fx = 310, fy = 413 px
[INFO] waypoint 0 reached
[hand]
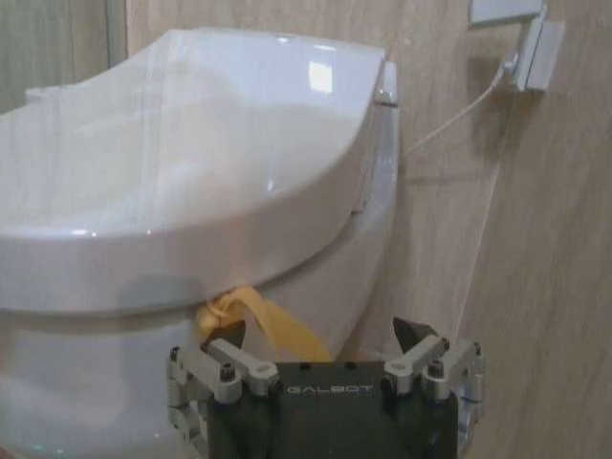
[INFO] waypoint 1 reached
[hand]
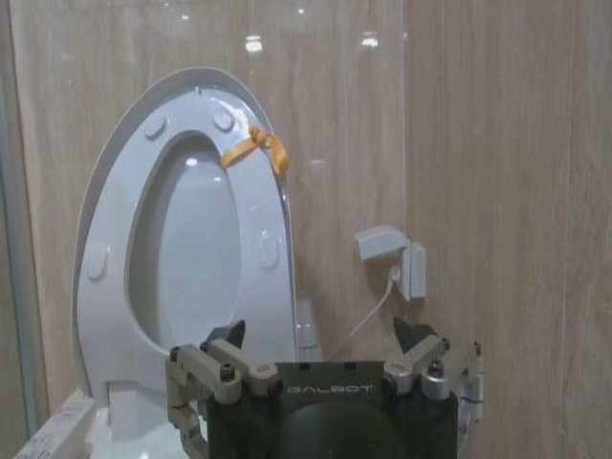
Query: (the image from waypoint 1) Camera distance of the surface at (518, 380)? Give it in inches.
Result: 15
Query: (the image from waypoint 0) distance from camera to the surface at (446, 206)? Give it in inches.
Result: 26
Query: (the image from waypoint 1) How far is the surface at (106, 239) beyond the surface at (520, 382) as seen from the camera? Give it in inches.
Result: 6
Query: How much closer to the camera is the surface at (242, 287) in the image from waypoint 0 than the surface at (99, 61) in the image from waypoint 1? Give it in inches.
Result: 24
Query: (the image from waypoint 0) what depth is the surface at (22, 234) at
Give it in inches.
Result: 6
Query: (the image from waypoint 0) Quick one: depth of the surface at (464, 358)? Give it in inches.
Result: 6
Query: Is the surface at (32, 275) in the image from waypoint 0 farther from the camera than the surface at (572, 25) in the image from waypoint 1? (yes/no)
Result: no
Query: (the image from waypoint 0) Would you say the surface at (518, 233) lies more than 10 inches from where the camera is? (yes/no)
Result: yes
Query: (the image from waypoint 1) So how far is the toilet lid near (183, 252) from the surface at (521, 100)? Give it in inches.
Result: 22
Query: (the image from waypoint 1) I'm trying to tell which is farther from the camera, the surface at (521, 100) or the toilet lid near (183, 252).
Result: toilet lid near (183, 252)
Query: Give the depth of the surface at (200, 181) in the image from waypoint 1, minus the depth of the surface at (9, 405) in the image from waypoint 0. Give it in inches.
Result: 16
